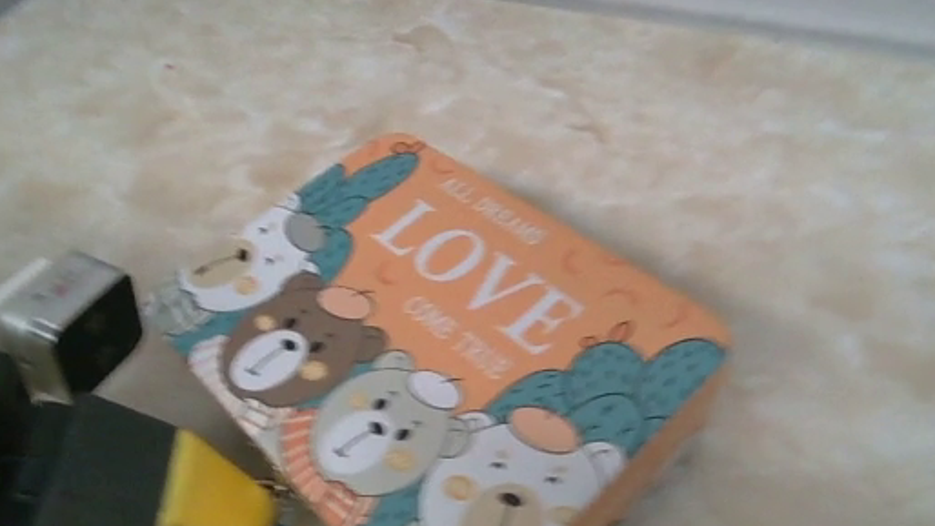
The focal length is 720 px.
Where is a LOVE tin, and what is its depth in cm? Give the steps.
Position in the image: (484, 363)
Edge pixels: (305, 501), (579, 235)
Apparent size = √((579 − 305)² + (501 − 235)²) = 382 px
True size ≈ 13.0 cm
Distance = focal length × true size / apparent size = 720 × 13.0 / 382 = 24.5 cm
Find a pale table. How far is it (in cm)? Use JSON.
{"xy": [848, 233], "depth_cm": 33.4}
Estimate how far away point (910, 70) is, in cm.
39.7
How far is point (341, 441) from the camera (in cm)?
21.7
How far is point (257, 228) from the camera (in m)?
0.28
